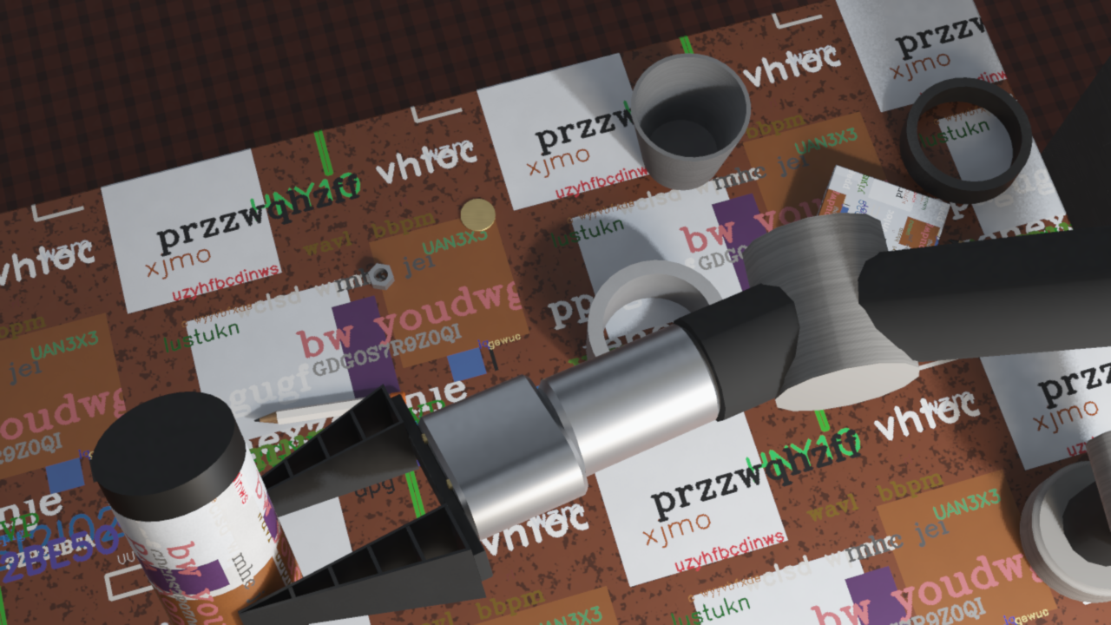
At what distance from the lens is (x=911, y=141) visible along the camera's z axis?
1.116 meters

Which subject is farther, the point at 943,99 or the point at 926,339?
the point at 943,99

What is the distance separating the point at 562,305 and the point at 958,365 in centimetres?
28.2

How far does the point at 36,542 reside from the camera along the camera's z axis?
1039mm

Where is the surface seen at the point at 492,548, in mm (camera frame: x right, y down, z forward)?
(-42, 159, 1040)

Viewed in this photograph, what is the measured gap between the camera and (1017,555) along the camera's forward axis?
104.1 cm

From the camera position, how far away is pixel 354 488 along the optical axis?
0.718m

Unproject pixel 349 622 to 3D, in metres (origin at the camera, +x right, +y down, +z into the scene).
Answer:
(-0.137, 0.205, 1.023)

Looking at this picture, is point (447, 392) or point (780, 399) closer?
point (780, 399)

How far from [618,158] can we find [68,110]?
3.361 feet

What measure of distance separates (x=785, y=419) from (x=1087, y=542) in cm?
21.2

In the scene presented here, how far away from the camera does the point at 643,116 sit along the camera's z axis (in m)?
1.104

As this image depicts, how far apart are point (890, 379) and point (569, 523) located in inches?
14.64

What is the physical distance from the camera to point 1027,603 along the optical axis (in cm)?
103.0

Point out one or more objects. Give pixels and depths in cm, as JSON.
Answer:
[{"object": "cup", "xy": [688, 118], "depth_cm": 114.0}]

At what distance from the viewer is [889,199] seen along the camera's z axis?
3.602ft

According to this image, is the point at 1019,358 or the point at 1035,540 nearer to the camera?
the point at 1035,540

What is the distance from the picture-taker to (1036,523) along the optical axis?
3.328 feet
